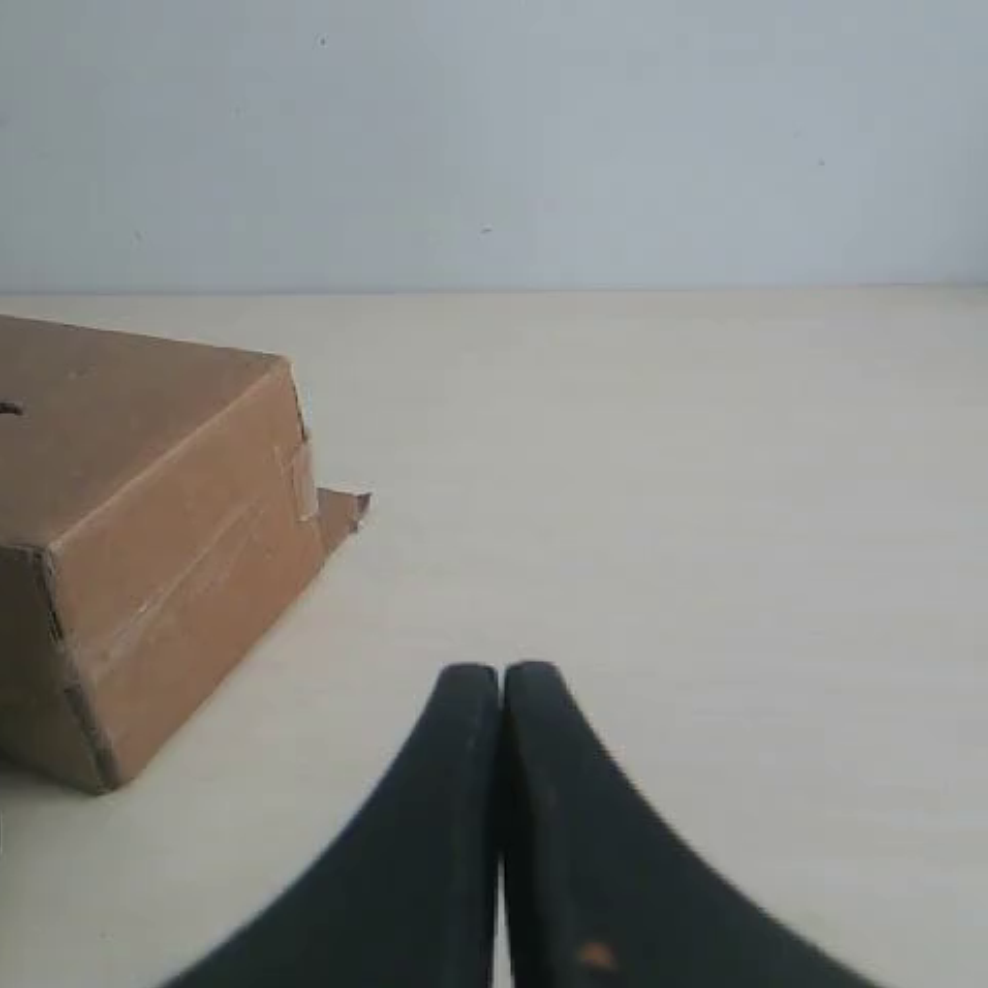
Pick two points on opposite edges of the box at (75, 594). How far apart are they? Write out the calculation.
Actual size ≈ 17.2 cm
Edges: (49, 776), (114, 330)
Size in pixels = √((114 − 49)² + (776 − 330)²) = 451 px
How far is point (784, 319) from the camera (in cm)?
63.7
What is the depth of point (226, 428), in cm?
35.9
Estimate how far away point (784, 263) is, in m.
0.665
